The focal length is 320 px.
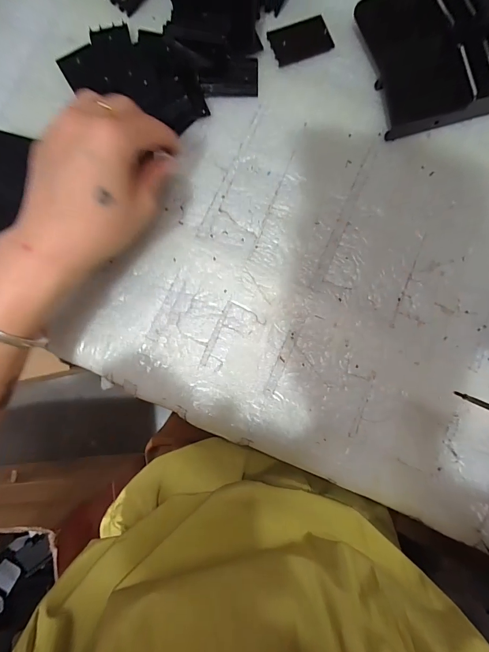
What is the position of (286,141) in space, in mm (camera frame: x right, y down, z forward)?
(39, -171, 300)

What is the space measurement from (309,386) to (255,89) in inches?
10.95

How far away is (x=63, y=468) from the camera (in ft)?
3.473

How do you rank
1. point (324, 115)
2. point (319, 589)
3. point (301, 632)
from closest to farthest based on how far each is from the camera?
point (301, 632) → point (319, 589) → point (324, 115)

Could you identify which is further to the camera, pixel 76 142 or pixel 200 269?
pixel 200 269

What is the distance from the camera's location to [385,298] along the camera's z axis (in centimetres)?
28.8

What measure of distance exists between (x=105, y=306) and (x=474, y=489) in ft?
1.151

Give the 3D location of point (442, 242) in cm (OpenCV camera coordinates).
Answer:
(17.9, -7.5, 29.3)

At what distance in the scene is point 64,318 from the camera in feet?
0.933

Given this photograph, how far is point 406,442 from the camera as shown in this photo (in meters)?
0.279

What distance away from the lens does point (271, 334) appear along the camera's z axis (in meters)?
0.285

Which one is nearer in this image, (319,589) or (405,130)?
(319,589)

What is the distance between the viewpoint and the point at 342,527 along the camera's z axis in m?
0.286

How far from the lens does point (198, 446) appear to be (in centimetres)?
35.5

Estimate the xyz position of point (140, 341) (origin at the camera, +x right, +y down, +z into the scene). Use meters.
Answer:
(-0.090, 0.014, 0.282)

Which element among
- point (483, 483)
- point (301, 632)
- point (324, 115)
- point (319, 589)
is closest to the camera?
point (301, 632)

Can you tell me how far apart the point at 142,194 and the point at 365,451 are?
0.266 meters

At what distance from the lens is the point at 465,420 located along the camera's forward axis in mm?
279

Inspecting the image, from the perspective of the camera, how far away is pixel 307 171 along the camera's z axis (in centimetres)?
29.7

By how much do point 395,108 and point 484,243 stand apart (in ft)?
0.472

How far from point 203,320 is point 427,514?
25.4cm

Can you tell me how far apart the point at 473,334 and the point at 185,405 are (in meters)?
0.261
